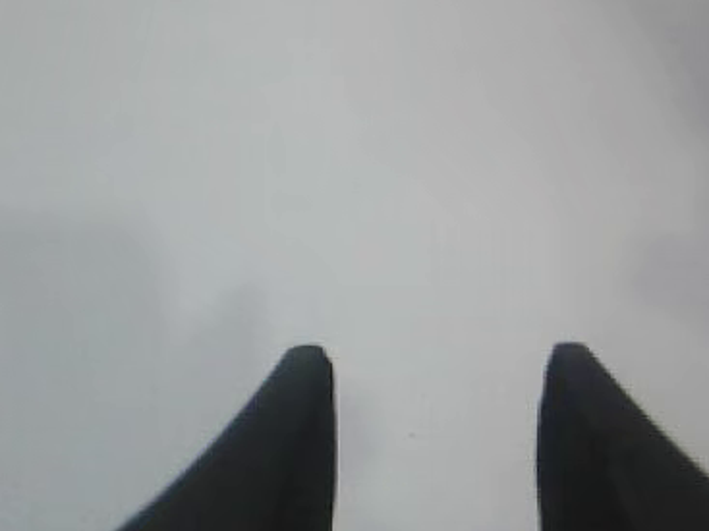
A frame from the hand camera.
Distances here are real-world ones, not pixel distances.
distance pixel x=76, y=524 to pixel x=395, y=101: 8.8 inches
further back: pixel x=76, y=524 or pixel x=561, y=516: pixel x=76, y=524
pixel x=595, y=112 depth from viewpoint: 16.9 inches
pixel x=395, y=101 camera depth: 17.7 inches
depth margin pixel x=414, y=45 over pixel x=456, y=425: 4.3 inches
